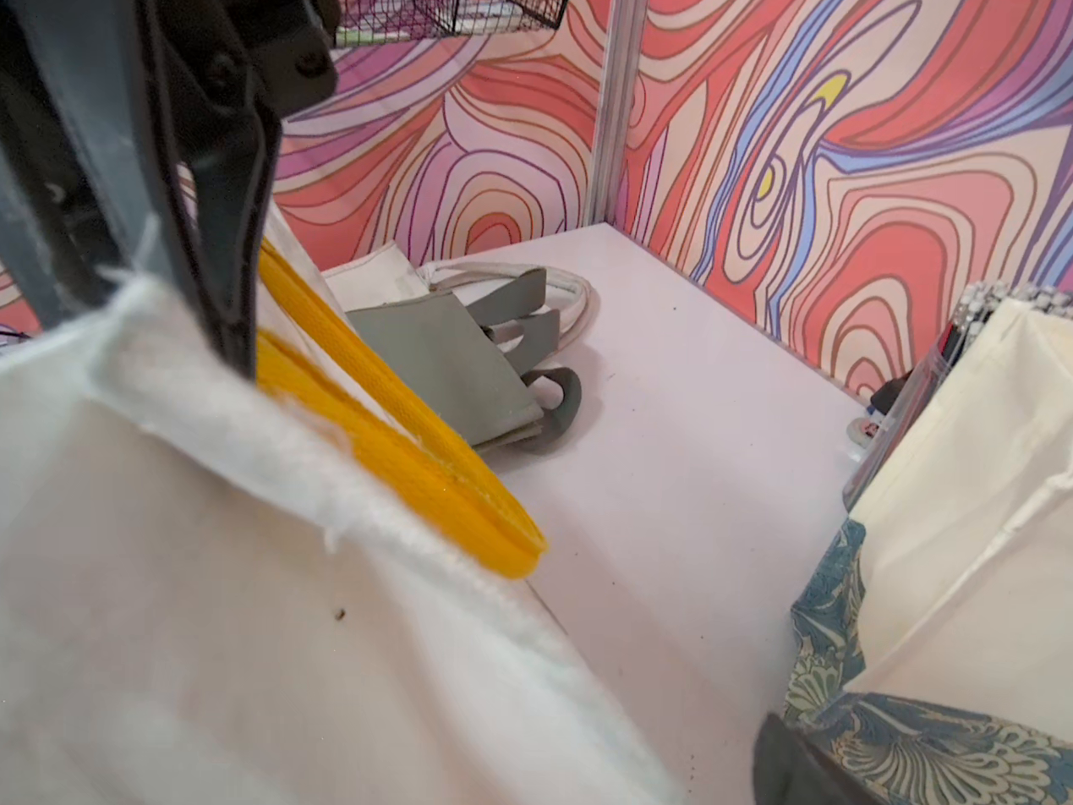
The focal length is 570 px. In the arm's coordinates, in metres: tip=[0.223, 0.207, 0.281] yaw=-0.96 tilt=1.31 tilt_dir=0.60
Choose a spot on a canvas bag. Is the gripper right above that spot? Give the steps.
Canvas bag: pixel (1061, 577)
Going straight down, the gripper lands: below the picture
Gap right in the picture: about 0.209 m
Gap up in the picture: about 0.088 m
Picture right, in the arm's axes = (cos(yaw), sin(yaw)) = (cos(-0.96), sin(-0.96)) = (0.574, -0.819)
Picture up, in the arm's axes = (-sin(yaw), cos(yaw)) = (0.819, 0.574)
Move = gap right * picture right + gap up * picture up = 0.209 * (0.574, -0.819) + 0.088 * (0.819, 0.574) = (0.192, -0.121) m
Goal = tip + move = (0.223, 0.207) + (0.192, -0.121) = (0.415, 0.086) m
Distance to move = sqrt(0.192^2 + (-0.121)^2) = 0.227 m
Lined up (within 0.02 m)? 0.227 >= 0.02, so no
